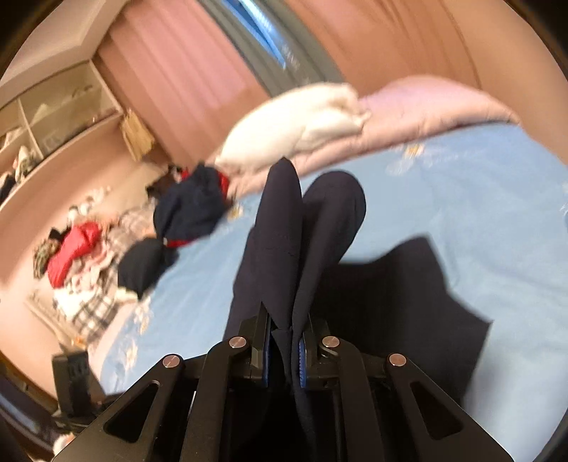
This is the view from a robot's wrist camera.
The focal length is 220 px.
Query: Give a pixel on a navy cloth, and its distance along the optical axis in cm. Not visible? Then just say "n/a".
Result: (284, 231), 11.0 cm
